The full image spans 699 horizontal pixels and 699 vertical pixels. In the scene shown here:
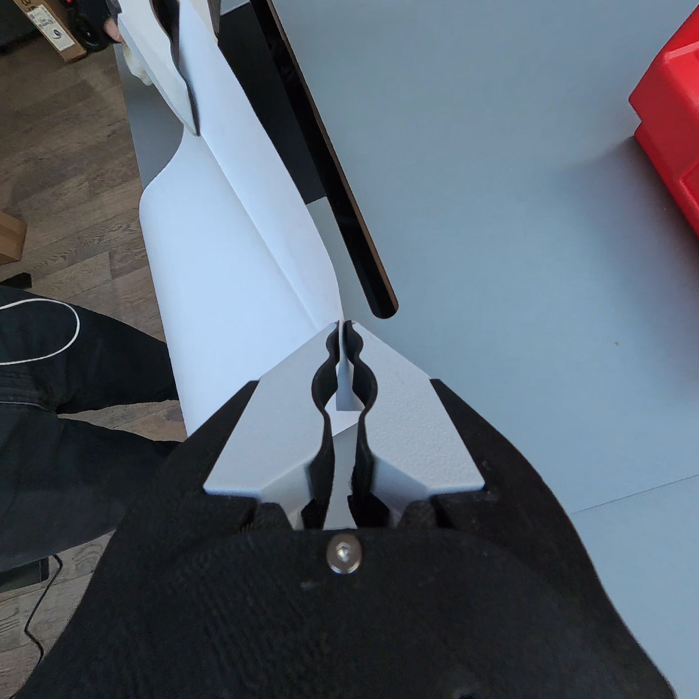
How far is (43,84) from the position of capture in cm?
171.4

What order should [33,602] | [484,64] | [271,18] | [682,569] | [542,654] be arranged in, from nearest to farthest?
[542,654] → [682,569] → [484,64] → [271,18] → [33,602]

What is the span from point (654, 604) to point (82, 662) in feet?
0.828

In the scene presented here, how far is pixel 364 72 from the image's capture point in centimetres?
26.1

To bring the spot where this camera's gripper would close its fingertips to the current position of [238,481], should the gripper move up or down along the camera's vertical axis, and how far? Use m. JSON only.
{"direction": "down", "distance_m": 0.043}

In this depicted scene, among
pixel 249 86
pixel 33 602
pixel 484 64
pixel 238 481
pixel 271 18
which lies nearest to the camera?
pixel 238 481

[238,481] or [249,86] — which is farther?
[249,86]

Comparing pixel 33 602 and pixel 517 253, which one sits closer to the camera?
pixel 517 253

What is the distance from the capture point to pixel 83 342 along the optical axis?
0.482m

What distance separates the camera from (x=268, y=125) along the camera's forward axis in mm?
268

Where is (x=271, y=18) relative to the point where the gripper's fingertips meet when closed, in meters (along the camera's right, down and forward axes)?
(-0.080, -0.332, 0.153)

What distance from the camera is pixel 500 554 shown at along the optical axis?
0.050m

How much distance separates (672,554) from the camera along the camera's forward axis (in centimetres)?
16.2

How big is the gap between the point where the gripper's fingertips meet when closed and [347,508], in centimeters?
12.5

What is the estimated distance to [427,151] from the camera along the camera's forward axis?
236mm

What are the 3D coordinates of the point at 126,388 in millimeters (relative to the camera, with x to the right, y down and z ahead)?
(-443, 77, 582)

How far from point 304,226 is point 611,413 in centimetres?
21.4

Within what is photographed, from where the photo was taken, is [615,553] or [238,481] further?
[615,553]

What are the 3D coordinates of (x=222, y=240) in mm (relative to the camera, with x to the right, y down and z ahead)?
(-107, -93, 249)

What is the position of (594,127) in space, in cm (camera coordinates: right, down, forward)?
(18.1, -16.4, 21.7)

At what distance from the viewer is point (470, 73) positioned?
0.243 m

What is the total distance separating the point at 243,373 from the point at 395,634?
0.204 metres

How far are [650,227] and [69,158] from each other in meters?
2.355

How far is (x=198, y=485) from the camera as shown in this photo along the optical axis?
0.214 ft

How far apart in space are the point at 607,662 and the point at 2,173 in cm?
270.2

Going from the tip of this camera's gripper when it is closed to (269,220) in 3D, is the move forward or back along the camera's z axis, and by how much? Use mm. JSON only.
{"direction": "forward", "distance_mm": 35}

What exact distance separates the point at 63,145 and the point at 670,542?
99.83 inches
